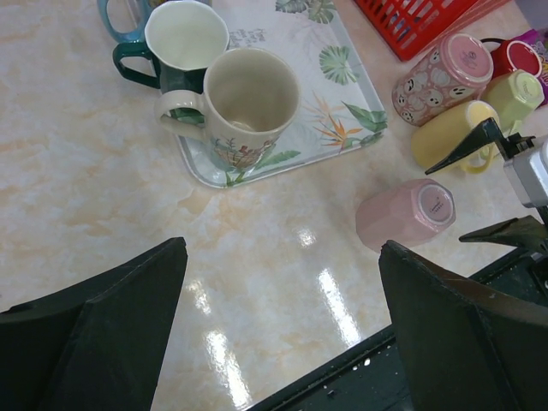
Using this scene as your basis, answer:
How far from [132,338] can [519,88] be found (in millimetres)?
566

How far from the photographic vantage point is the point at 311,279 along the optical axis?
0.428 m

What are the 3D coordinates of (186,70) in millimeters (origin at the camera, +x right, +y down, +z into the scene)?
(-90, -132, 326)

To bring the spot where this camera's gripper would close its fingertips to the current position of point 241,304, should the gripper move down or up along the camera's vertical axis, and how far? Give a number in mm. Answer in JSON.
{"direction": "down", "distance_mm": 98}

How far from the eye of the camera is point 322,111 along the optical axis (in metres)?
0.493

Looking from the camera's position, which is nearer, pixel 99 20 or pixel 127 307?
pixel 127 307

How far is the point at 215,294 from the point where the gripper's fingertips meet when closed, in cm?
26.9

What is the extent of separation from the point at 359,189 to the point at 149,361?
0.411m

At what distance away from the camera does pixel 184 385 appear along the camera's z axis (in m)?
0.360

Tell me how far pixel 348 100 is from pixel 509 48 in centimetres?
27.1

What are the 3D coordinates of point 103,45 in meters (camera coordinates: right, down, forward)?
(-0.230, -0.210, 0.434)

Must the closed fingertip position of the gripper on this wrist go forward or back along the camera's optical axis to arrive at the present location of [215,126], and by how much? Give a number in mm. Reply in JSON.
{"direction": "forward", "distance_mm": 165}

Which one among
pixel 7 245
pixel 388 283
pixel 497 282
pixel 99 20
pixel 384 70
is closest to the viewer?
pixel 388 283

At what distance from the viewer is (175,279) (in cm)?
13.7

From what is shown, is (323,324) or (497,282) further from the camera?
(497,282)

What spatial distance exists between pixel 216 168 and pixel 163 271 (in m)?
0.316

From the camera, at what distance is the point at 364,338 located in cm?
42.7

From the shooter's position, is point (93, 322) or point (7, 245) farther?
point (7, 245)

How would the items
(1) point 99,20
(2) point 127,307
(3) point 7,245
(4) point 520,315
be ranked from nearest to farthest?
(4) point 520,315, (2) point 127,307, (3) point 7,245, (1) point 99,20

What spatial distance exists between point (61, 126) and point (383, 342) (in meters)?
0.481

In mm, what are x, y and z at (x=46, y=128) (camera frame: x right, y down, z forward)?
(-273, -91, 389)

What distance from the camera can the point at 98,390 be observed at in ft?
0.269

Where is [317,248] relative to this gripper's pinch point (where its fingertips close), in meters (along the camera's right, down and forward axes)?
(0.050, 0.037, 0.292)

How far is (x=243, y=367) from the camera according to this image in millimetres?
380

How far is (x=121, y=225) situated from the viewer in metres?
0.384

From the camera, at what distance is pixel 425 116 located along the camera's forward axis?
0.512 m

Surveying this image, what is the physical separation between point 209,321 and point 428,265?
0.323m
